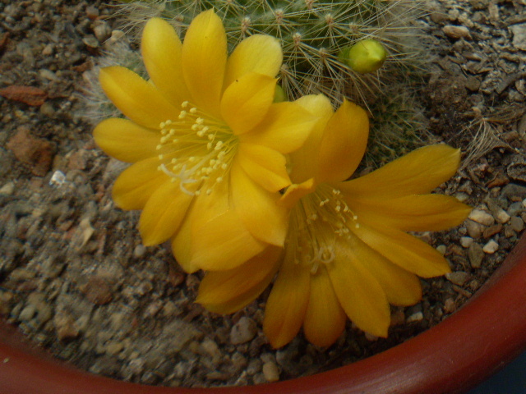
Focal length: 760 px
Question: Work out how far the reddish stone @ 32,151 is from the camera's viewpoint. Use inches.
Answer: 6.3 inches.

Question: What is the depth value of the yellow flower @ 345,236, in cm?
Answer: 13.0 centimeters.

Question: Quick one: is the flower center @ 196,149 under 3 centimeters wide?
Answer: Yep.

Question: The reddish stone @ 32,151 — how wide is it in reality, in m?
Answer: 0.007 meters.

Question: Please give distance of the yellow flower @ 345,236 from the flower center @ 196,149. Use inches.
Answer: 1.2 inches.

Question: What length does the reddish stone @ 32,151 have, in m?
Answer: 0.010 meters.

